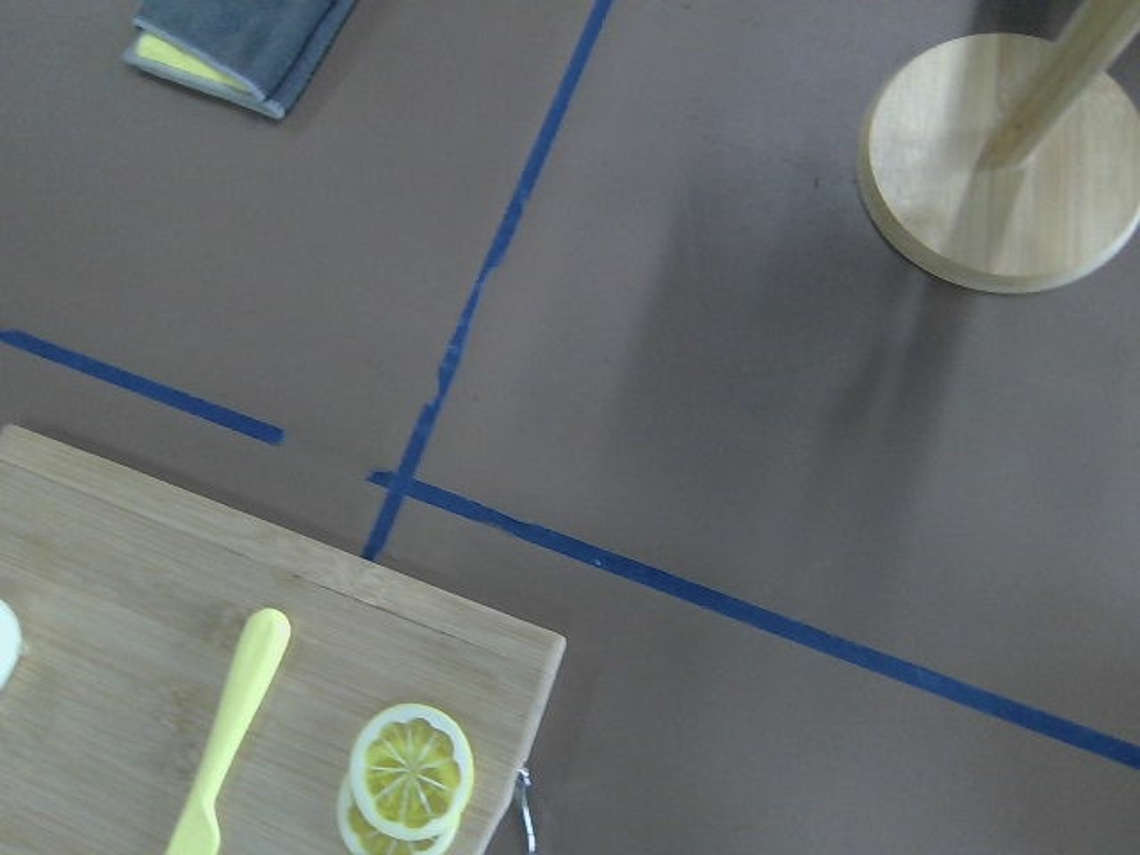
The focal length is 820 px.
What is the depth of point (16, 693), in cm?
41.5
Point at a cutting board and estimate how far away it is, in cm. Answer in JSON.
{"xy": [132, 578], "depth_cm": 42.4}
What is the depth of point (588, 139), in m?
0.476
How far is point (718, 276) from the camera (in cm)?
44.9
